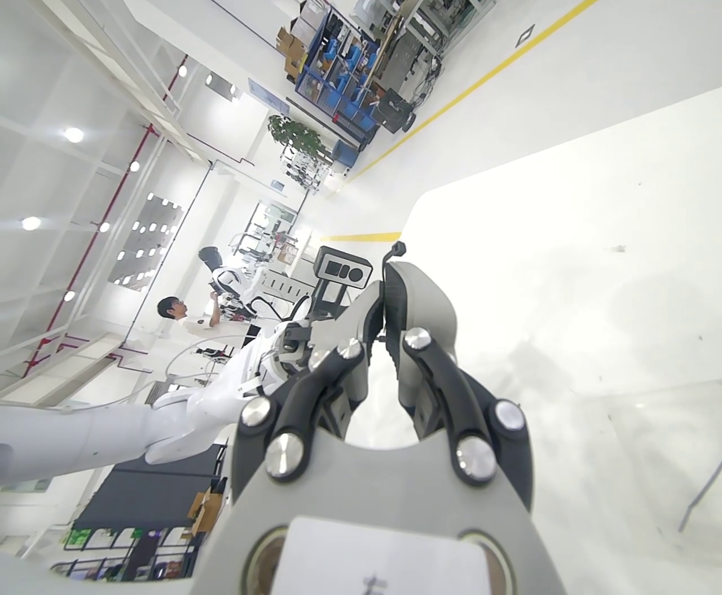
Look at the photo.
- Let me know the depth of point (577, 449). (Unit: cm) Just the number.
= 23.5
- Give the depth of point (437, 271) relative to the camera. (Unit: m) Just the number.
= 0.525
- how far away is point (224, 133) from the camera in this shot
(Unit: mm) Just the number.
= 5689
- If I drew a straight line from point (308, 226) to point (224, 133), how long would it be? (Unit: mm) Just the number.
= 2831
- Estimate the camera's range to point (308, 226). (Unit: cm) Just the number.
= 566.2
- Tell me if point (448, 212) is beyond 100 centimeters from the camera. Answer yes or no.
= No
